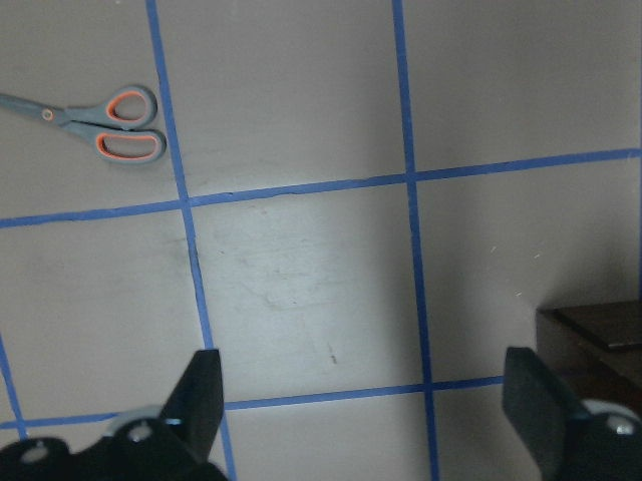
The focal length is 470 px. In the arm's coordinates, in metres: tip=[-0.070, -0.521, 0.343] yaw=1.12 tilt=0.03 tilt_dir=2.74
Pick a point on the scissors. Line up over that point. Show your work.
Scissors: at (98, 124)
Spot straight below the gripper: (348, 219)
Error right in the picture ≈ -0.251 m
Error up in the picture ≈ 0.099 m
Picture right, in the arm's axes = (cos(yaw), sin(yaw)) = (cos(1.12), sin(1.12)) = (0.436, 0.900)
Picture up, in the arm's axes = (-sin(yaw), cos(yaw)) = (-0.900, 0.436)
Move = error right × picture right + error up × picture up = -0.251 × (0.436, 0.900) + 0.099 × (-0.900, 0.436) = (-0.199, -0.183) m
New position = tip + move = (-0.070, -0.521) + (-0.199, -0.183) = (-0.269, -0.704) m
Distance to move = √((-0.199)² + (-0.183)²) = 0.270 m
Lined up before the move (within 0.02 m)? 0.270 ≥ 0.02, so no
